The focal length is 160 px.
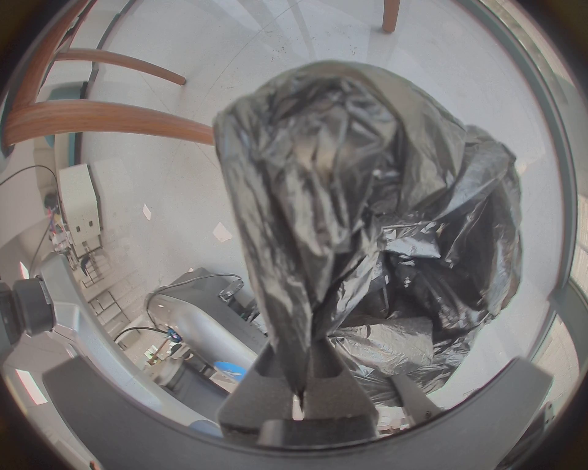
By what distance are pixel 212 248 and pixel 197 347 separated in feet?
1.031

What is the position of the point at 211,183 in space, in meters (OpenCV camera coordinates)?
(-0.232, -0.145, 0.411)

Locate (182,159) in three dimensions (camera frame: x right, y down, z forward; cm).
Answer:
(-34.9, -23.8, 41.0)

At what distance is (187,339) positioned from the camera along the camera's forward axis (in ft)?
0.923

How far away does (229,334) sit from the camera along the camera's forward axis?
11.34 inches

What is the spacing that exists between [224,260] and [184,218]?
21.4 cm

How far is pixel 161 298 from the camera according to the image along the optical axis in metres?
0.341

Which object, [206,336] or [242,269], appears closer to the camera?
[206,336]

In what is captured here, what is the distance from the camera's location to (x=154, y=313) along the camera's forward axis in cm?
35.4

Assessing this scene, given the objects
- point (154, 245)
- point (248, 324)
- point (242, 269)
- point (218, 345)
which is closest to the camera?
point (218, 345)

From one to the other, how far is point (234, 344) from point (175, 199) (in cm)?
50.5

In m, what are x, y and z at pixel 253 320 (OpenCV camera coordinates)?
(-0.104, 0.221, 0.378)

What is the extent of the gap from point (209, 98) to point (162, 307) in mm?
576

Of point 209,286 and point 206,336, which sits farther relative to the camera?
point 209,286

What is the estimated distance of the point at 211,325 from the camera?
0.936 feet

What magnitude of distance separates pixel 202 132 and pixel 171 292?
390 mm

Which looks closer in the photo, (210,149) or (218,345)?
(218,345)

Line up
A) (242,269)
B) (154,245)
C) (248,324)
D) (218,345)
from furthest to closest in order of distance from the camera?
(154,245), (242,269), (248,324), (218,345)

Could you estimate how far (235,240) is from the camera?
0.464 m

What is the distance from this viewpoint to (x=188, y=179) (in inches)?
16.99

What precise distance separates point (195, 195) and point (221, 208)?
0.109 metres

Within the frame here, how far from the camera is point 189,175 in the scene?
1.392 ft

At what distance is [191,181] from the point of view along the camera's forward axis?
431mm
